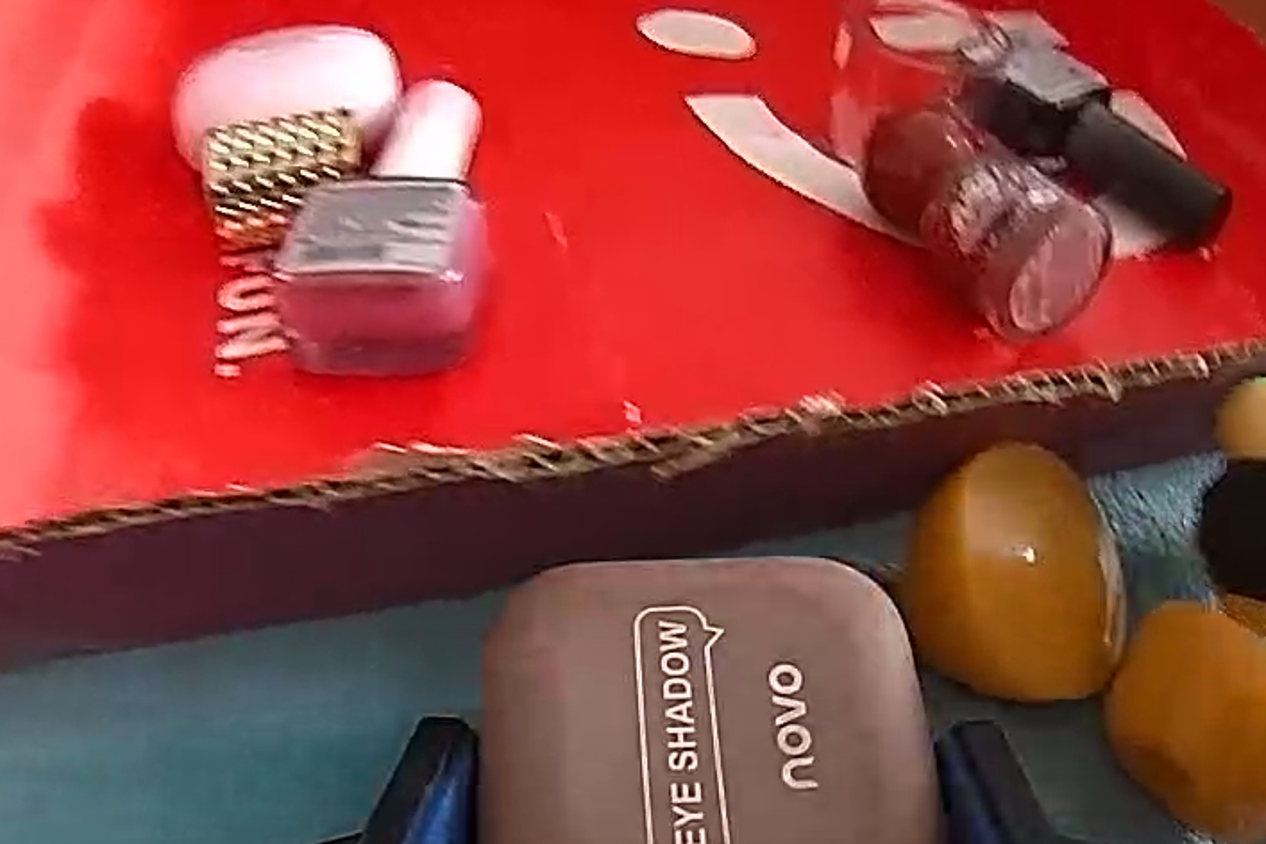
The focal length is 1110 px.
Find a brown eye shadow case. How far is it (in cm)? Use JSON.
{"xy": [705, 771], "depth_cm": 10.5}
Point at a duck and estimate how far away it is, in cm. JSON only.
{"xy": [1089, 607], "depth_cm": 14.4}
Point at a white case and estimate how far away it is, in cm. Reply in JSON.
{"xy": [285, 88], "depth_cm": 21.0}
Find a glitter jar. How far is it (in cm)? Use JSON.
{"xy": [991, 204], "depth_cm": 19.4}
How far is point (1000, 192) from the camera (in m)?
0.194
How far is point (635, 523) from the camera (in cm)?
14.5
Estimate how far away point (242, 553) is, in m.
0.126
